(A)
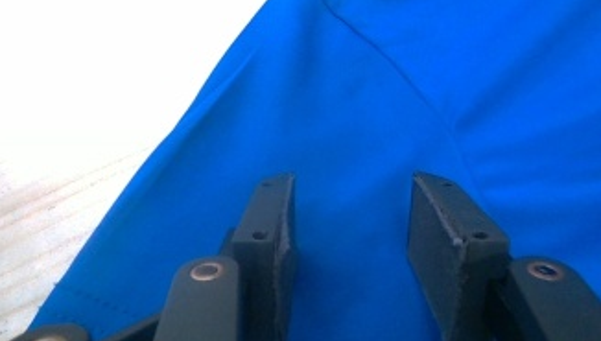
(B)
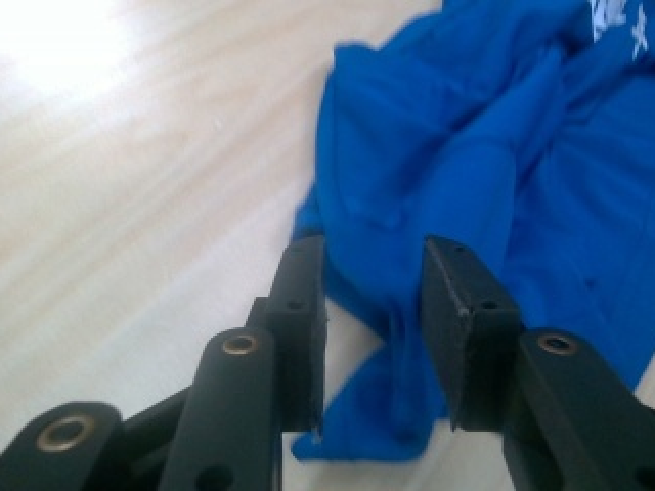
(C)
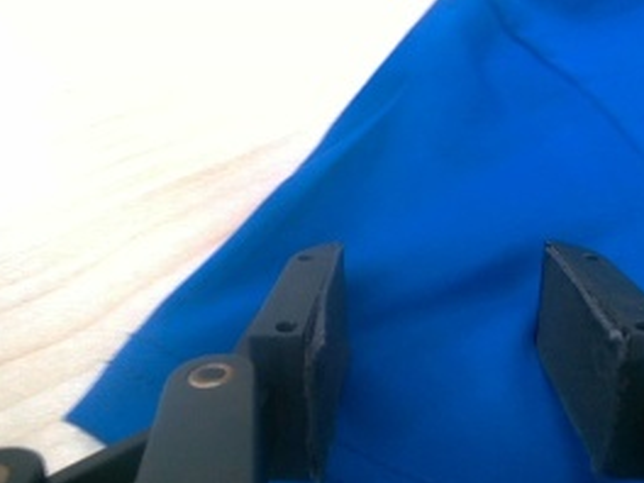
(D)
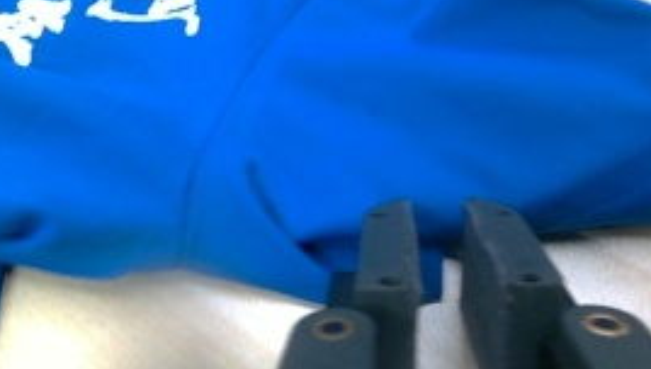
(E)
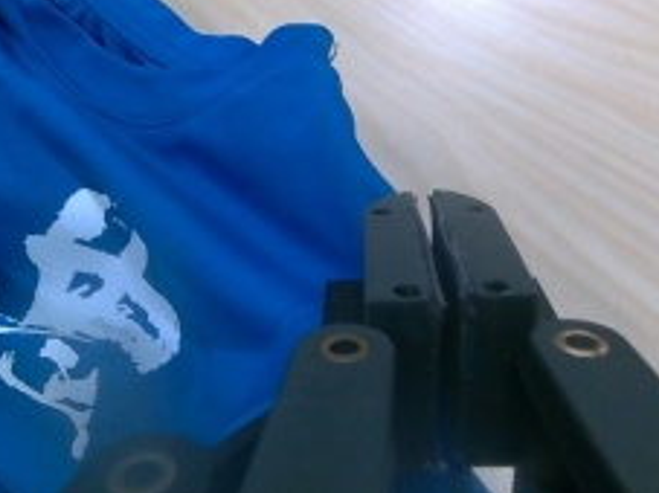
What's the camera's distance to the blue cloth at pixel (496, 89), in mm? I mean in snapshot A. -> In camera coordinates, the blue cloth at pixel (496, 89) has a depth of 135 millimeters.
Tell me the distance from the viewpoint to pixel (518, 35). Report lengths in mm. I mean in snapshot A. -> The depth at pixel (518, 35) is 148 millimeters.
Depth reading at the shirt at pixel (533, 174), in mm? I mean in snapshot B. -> The shirt at pixel (533, 174) sits 207 millimeters from the camera.
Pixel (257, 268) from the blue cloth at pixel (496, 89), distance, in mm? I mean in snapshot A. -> distance from pixel (257, 268) to the blue cloth at pixel (496, 89) is roughly 108 millimeters
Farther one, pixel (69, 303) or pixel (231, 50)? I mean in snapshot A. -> Of pixel (69, 303) and pixel (231, 50), the one farther from the camera is pixel (231, 50).
